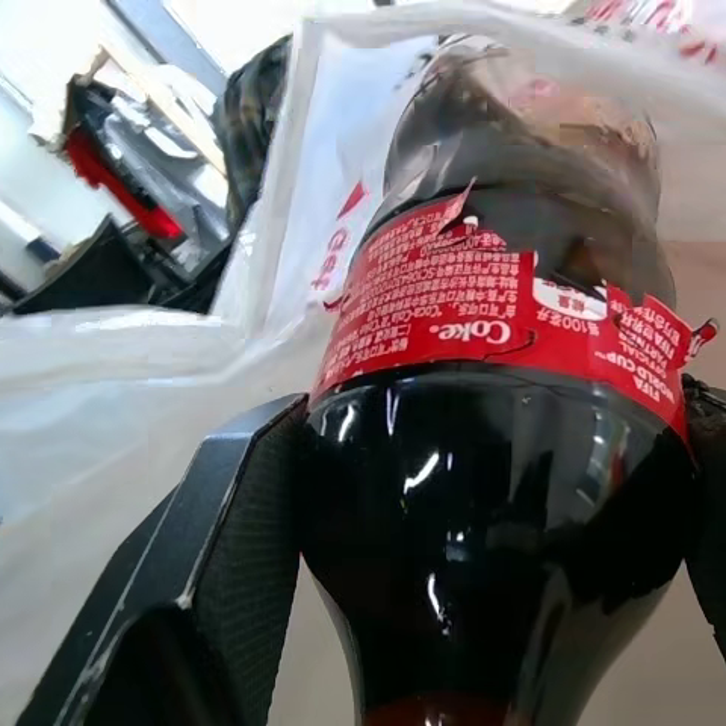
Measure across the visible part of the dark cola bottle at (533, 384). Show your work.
Physical span ≈ 5.0 cm
Edge pixels: (316, 384), (679, 384)
Span in pixels = 679 - 316 = 363 px
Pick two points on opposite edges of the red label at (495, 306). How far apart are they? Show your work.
Physical span ≈ 5.3 cm
Edge pixels: (345, 290), (689, 328)
Span in pixels = √((689 - 345)² + (328 - 290)²) = 346 px
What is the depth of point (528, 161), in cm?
9.4
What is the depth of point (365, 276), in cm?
9.2
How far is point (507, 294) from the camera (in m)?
0.076
